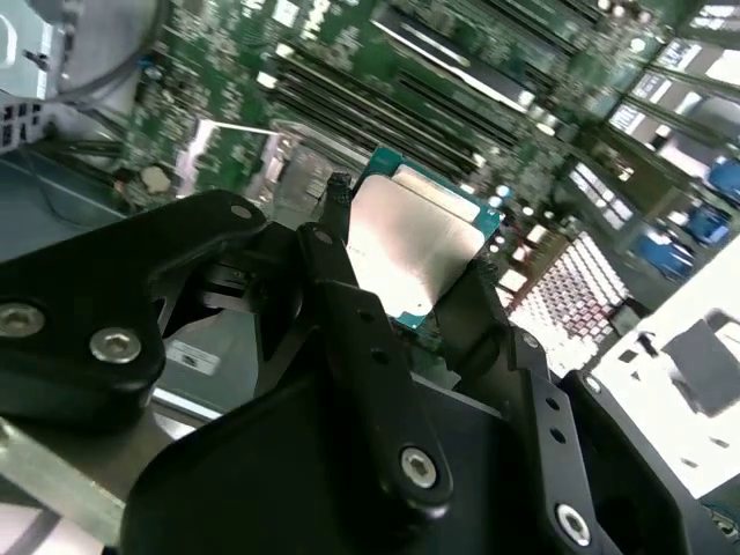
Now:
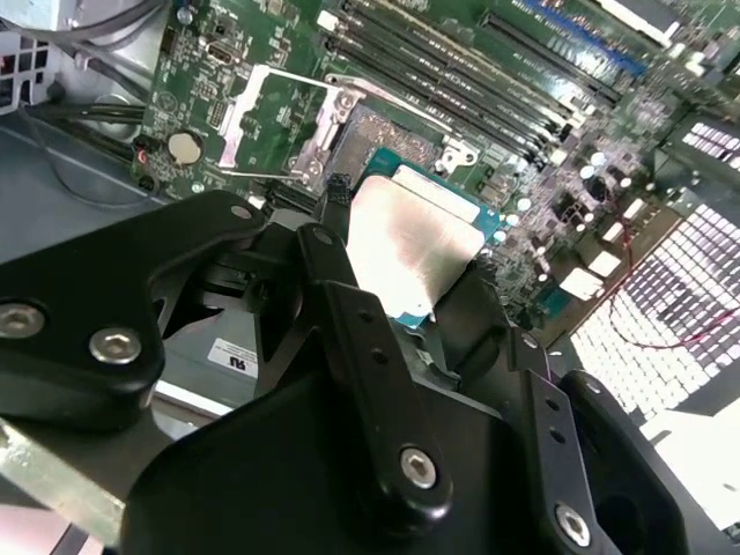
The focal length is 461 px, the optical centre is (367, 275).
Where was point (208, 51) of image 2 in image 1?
[173, 101]
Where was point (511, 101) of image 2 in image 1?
[426, 142]
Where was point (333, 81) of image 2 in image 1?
[277, 126]
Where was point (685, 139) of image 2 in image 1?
[570, 175]
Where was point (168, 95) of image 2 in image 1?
[141, 135]
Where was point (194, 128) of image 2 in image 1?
[164, 162]
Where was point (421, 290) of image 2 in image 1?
moved
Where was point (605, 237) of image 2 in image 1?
[515, 257]
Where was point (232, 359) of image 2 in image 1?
[186, 357]
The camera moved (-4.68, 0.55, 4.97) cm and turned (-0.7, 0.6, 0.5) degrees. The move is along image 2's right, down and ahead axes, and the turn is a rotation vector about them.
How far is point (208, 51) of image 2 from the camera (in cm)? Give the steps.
Same point in image 1: (173, 101)
Lens distortion: small
Corrected for the turn = (173, 101) rotated by (0.7, -0.6, -0.5) degrees = (165, 95)
Parallax in y = 95 - 51 = 44 px
Pixels from centre = 95 - 275 = -180 px
Depth = (focal length · move down - pixels from centre · move ahead) / parallax = (461 · 0.55 - (-180) · 4.97) / 44 = (253.55 - (-894.6)) / 44 = 1148.15 / 44 = 26.1 cm
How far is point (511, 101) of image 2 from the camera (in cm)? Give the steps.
Same point in image 1: (426, 142)
Lens distortion: small
Corrected for the turn = (426, 142) rotated by (0.7, -0.6, -0.5) degrees = (420, 136)
Parallax in x = 420 - 511 = -91 px
Pixels from centre = 420 - 367 = 53 px
Depth = (focal length · move right - pixels from centre · move ahead) / parallax = (461 · (-4.68) - 53 · 4.97) / (-91) = (-2157.48 - 263.41) / (-91) = -2420.89 / (-91) = 26.6 cm
